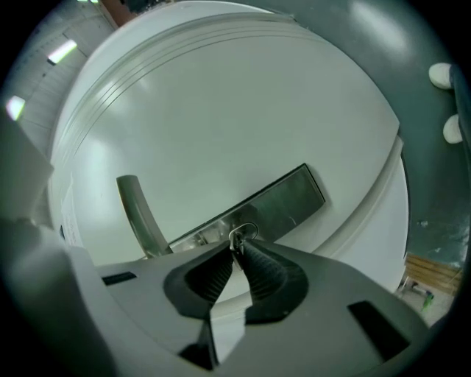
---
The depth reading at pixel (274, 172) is 6.1in.
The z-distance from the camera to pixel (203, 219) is 5.8in.
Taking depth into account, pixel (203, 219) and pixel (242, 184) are 2.9in apart.
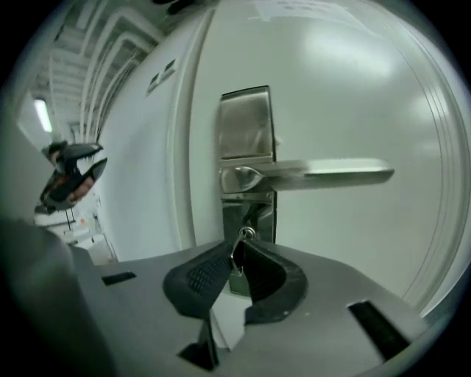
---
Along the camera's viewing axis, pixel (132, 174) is 14.5in out.
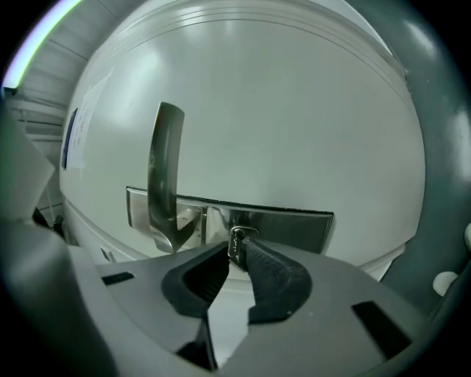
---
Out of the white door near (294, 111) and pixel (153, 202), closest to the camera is pixel (153, 202).
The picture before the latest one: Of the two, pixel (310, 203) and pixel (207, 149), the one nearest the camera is pixel (310, 203).
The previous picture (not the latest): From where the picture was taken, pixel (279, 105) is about 4.9in away.
